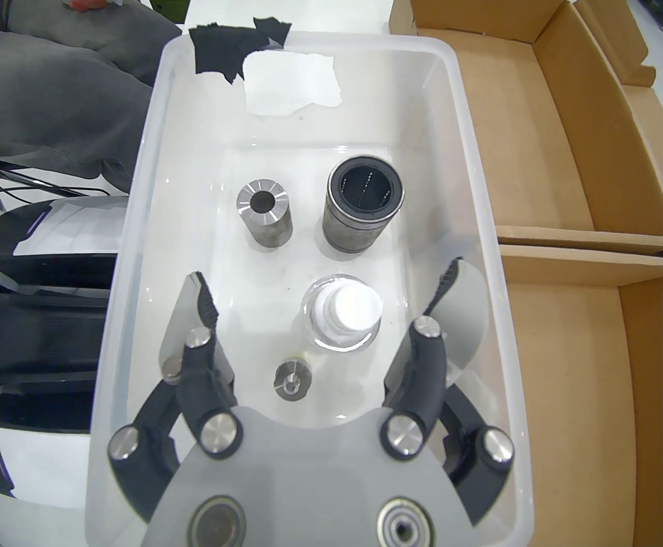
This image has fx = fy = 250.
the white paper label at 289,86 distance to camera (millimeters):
190
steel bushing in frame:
Yes
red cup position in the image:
Not in frame
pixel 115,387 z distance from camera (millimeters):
106
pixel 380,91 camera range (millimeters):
195
